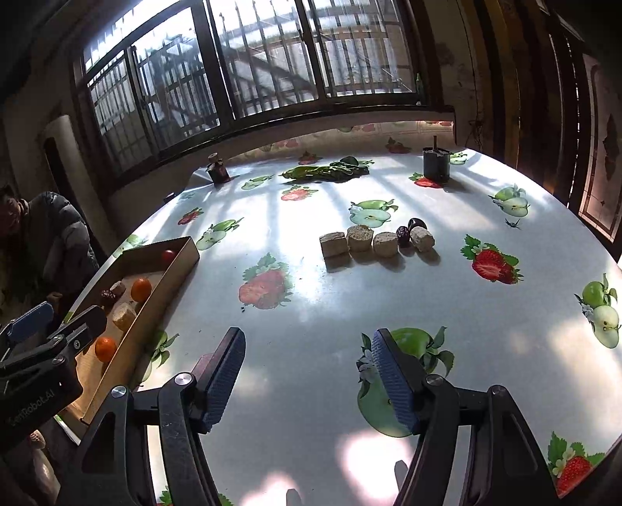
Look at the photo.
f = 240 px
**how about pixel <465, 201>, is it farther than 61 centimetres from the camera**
no

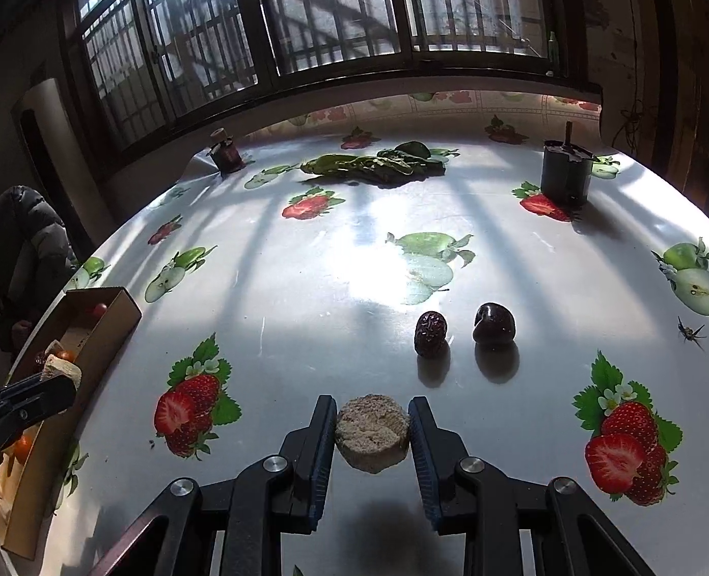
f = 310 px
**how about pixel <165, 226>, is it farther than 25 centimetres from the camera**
yes

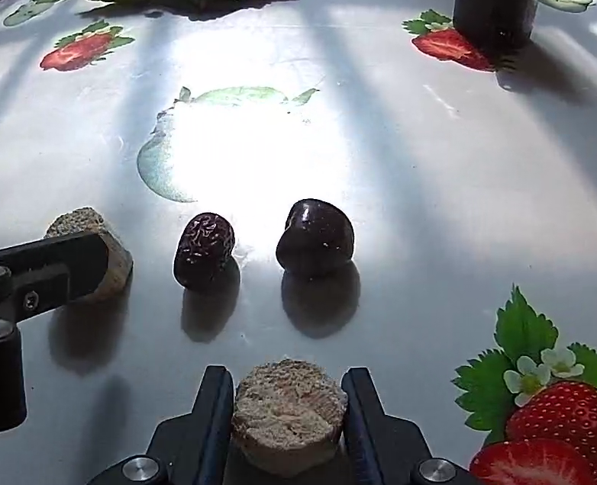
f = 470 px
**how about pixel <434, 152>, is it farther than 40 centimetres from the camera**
no

